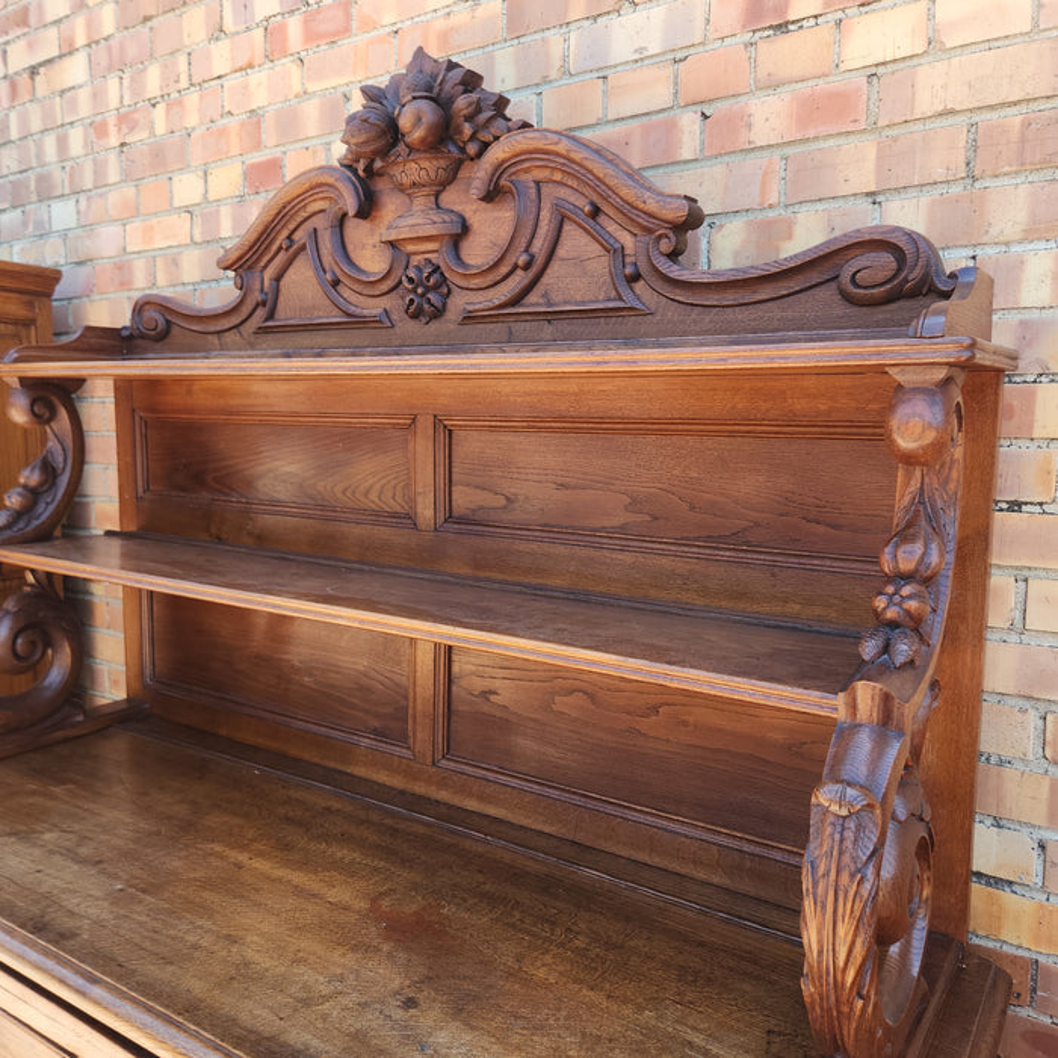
> Depth estimate for the carved crest at pixel (x=520, y=242), please. I need it in m. Number only.
1.6
> Camera distance of the brick at pixel (x=877, y=165) (m)? Number only.
1.5
> How much distance separates the camera from the carved corbel at pixel (x=918, y=517) (m)? Number only.
1.3
